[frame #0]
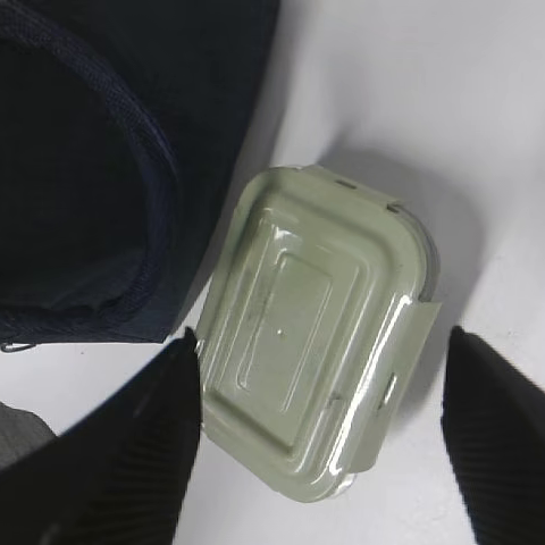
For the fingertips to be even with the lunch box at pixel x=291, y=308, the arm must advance 0.121 m.
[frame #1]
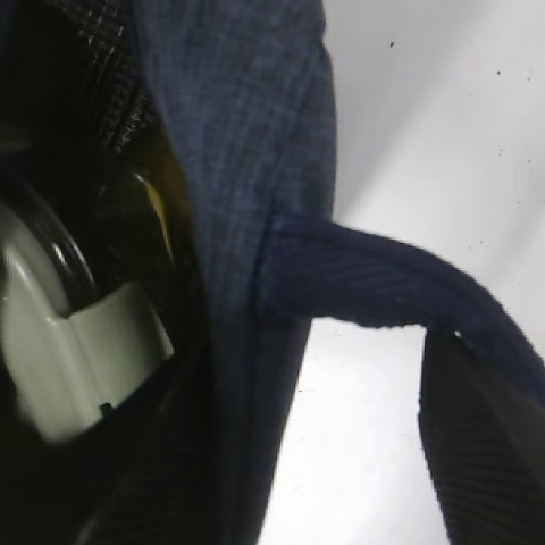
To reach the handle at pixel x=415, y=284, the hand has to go right.
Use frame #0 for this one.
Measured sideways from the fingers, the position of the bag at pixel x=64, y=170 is 0.100 m left.
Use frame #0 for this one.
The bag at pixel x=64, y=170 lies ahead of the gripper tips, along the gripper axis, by 0.121 m.
